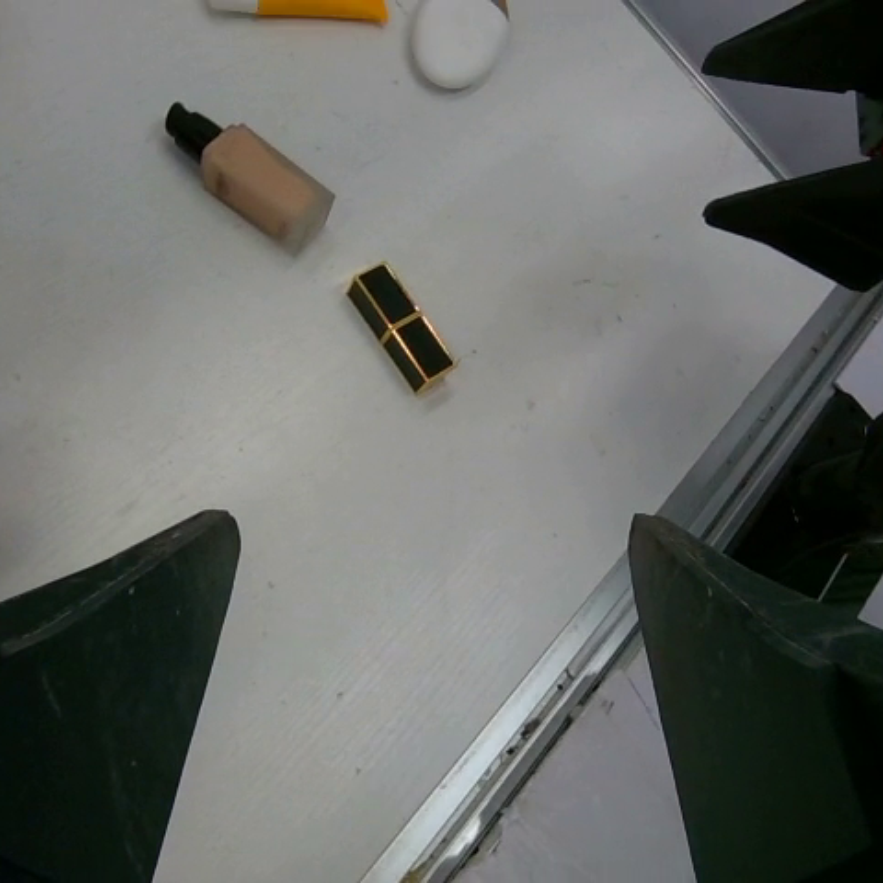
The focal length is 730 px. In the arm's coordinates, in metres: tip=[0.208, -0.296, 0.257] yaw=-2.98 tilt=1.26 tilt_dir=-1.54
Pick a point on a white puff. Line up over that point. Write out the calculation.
White puff: at (458, 35)
Spot straight below the gripper: (263, 632)
Offset right in the picture ≈ 0.086 m
Offset up in the picture ≈ 0.390 m
Picture right, in the arm's axes = (cos(yaw), sin(yaw)) = (cos(-2.98), sin(-2.98)) = (-0.987, -0.161)
Picture up, in the arm's axes = (-sin(yaw), cos(yaw)) = (0.161, -0.987)
Move = offset right × picture right + offset up × picture up = 0.086 × (-0.987, -0.161) + 0.390 × (0.161, -0.987) = (-0.022, -0.399) m
Goal = tip + move = (0.208, -0.296) + (-0.022, -0.399) = (0.186, -0.695) m
Distance to move = √((-0.022)² + (-0.399)²) = 0.400 m
Lined up already (within 0.02 m)? 0.400 ≥ 0.02, so no
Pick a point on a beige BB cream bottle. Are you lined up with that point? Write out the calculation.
Beige BB cream bottle: at (251, 175)
Spot straight below the gripper: (263, 632)
Offset right in the picture ≈ -0.035 m
Offset up in the picture ≈ 0.236 m
Picture right, in the arm's axes = (cos(yaw), sin(yaw)) = (cos(-2.98), sin(-2.98)) = (-0.987, -0.161)
Picture up, in the arm's axes = (-sin(yaw), cos(yaw)) = (0.161, -0.987)
Move = offset right × picture right + offset up × picture up = -0.035 × (-0.987, -0.161) + 0.236 × (0.161, -0.987) = (0.073, -0.227) m
Goal = tip + move = (0.208, -0.296) + (0.073, -0.227) = (0.281, -0.523) m
Distance to move = √(0.073² + (-0.227)²) = 0.238 m
Lined up (within 0.02 m)? 0.238 ≥ 0.02, so no
